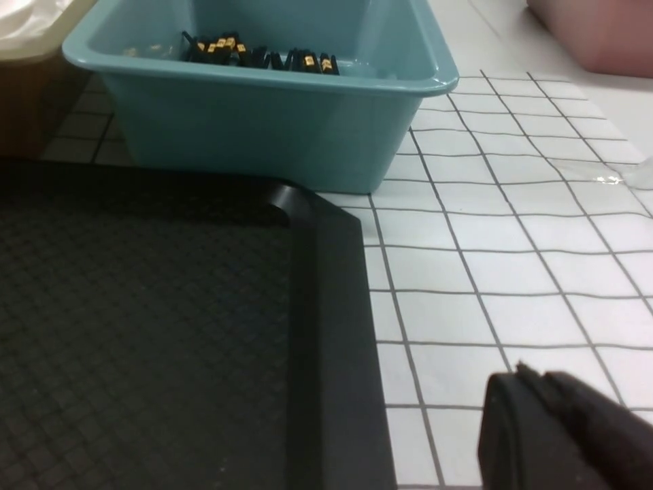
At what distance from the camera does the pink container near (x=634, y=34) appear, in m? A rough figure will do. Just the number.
0.61
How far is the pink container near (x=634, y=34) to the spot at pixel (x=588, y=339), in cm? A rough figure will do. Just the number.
41
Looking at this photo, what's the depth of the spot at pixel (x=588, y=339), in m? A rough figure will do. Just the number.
0.33
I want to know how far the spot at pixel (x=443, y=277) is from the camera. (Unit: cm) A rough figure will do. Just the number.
36
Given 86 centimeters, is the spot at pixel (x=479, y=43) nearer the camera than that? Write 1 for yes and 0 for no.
1
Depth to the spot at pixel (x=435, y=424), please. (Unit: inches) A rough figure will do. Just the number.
11
